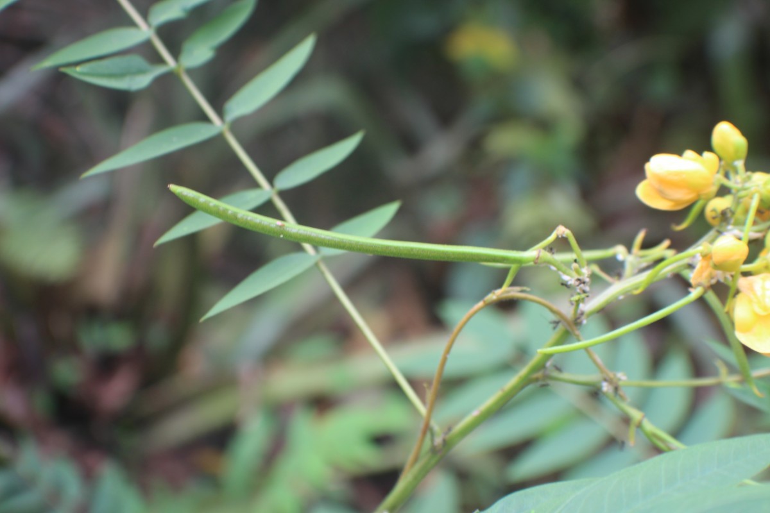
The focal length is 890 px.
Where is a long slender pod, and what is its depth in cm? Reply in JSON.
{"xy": [353, 240], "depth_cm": 17.3}
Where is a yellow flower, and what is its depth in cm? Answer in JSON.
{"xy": [677, 180], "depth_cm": 21.2}
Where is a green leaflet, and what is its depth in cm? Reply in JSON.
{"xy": [158, 146], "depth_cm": 23.4}
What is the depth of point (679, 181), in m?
0.212
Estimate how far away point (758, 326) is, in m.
0.201
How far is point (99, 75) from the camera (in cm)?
23.2
